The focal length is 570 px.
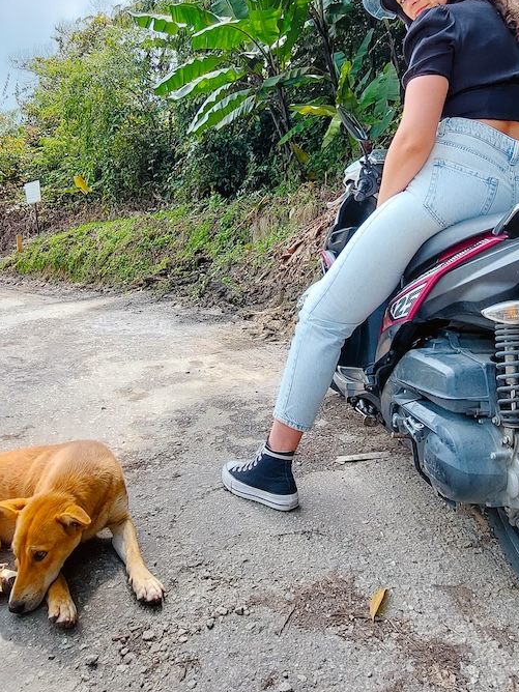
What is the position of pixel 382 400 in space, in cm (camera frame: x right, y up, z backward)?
(45, -18, -217)

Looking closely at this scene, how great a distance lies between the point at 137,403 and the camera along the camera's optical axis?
3.34m

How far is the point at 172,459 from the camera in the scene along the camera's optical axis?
2661 mm

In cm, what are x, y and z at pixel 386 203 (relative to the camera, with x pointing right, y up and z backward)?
(41, 47, -179)

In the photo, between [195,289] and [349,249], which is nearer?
[349,249]

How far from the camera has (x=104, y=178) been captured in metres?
10.6

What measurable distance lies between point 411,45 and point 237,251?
16.3 ft

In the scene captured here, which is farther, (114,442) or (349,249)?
(114,442)

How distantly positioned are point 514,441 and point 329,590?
2.22 feet

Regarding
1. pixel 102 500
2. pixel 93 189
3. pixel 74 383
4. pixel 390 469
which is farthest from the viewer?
pixel 93 189

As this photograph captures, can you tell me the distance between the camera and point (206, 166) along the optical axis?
26.4 ft

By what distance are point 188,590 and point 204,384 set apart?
181 cm

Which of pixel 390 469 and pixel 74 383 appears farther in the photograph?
pixel 74 383

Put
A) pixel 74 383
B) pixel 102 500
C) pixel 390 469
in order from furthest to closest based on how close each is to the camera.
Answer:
pixel 74 383
pixel 390 469
pixel 102 500

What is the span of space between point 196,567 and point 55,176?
12328 mm

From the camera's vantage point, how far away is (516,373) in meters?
1.57

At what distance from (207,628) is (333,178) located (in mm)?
5273

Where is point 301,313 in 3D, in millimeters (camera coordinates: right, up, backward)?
(155, 135, -2087)

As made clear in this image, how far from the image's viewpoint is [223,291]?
6.14 metres

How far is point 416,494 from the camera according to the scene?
228 centimetres

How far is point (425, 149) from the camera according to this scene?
168cm

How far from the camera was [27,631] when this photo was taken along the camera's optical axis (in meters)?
1.73

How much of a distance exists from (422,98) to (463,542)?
1.43m
